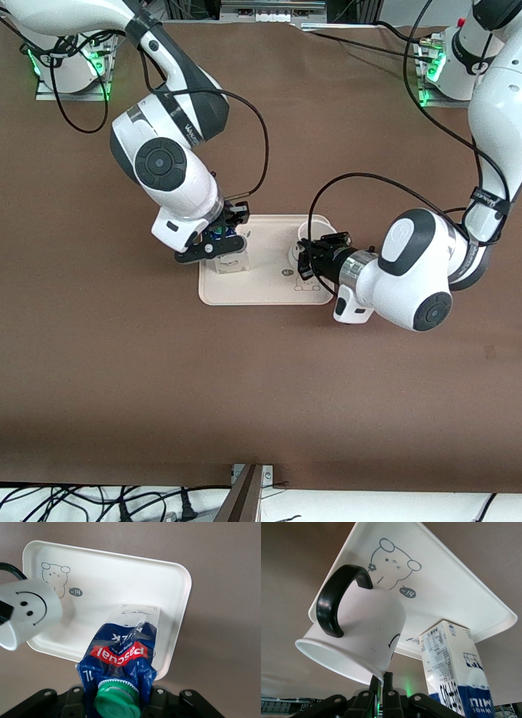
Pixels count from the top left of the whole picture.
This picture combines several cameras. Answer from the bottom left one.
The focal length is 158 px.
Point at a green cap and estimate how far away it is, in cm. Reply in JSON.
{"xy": [118, 701], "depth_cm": 10.4}
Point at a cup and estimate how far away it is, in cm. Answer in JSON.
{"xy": [26, 609], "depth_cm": 22.0}
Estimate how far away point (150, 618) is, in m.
0.188
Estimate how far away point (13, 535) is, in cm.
29.4
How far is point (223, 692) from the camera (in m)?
0.297
